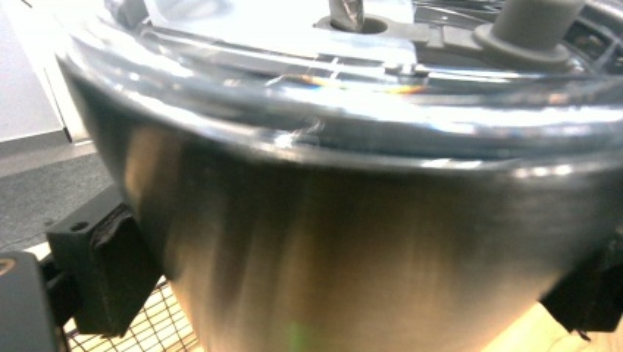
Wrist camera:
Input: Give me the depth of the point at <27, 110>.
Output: 1297 mm.
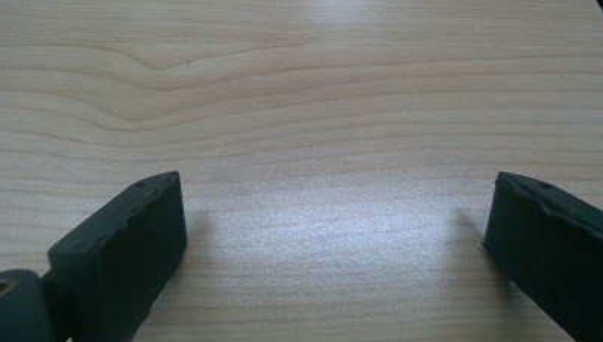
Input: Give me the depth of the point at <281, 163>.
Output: 113 mm.
